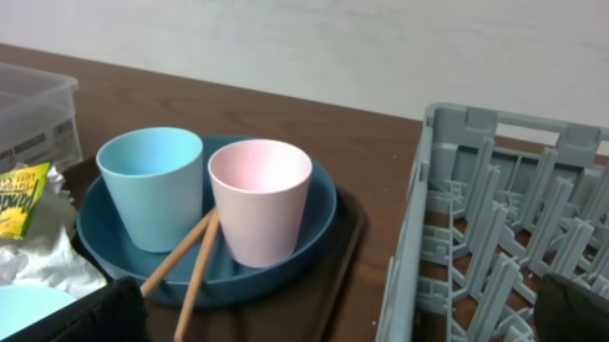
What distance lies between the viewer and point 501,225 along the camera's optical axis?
0.269 meters

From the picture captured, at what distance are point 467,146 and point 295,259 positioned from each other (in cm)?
21.3

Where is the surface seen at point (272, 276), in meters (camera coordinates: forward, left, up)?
(0.285, 0.022, -0.074)

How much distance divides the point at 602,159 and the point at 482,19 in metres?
0.246

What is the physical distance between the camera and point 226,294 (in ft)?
0.911

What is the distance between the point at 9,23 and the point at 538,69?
0.925 metres

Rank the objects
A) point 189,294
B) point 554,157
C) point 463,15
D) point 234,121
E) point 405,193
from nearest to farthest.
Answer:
point 189,294, point 554,157, point 405,193, point 463,15, point 234,121

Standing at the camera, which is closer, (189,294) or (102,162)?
(189,294)

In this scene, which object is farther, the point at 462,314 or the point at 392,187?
the point at 392,187

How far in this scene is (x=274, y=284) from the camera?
29.5 centimetres

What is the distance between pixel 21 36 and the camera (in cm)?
80.1

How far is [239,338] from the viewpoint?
0.276 m

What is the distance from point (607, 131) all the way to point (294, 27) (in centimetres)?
41.8

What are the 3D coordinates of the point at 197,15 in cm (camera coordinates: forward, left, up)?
(64.1, 16.7, 24.5)

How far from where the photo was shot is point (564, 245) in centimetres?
29.4

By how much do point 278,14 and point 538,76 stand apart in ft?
1.216

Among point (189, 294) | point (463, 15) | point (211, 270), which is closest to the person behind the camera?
point (189, 294)

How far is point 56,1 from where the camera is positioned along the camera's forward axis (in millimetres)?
729

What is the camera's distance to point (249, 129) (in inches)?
21.51

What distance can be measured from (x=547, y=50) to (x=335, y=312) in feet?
1.400

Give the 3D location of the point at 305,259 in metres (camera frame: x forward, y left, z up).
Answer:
(0.310, -0.002, -0.067)

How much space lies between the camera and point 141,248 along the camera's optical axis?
33.1 centimetres

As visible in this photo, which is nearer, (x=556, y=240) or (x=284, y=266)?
(x=284, y=266)
